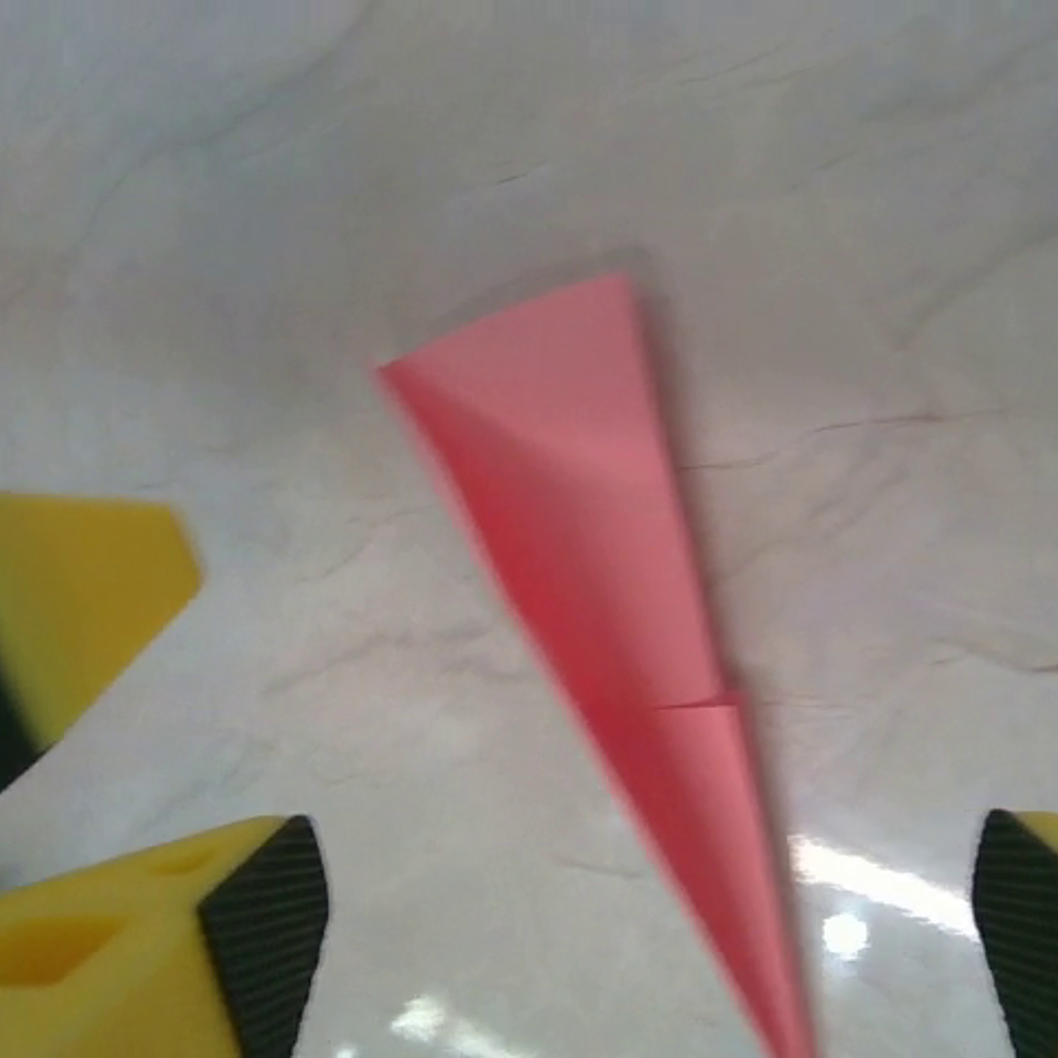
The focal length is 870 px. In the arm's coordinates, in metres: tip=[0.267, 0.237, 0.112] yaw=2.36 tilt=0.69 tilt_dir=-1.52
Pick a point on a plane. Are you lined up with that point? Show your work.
Plane: pixel (602, 574)
Going straight down, the gripper lands at: (906, 692)
Offset right in the image ~ -0.073 m
Offset up in the image ~ 0.023 m
Image right, in the arm's axes = (cos(yaw), sin(yaw)) = (cos(2.36), sin(2.36)) = (-0.710, 0.704)
Image up, in the arm's axes = (-sin(yaw), cos(yaw)) = (-0.704, -0.710)
Move = offset right * image right + offset up * image up = -0.073 * (-0.710, 0.704) + 0.023 * (-0.704, -0.710) = (0.036, -0.068) m
Goal = tip + move = (0.267, 0.237) + (0.036, -0.068) = (0.303, 0.169) m
Length of the move = sqrt(0.036**2 + (-0.068)**2) = 0.077 m
Lined up (within 0.02 m)? 0.077 >= 0.02, so no
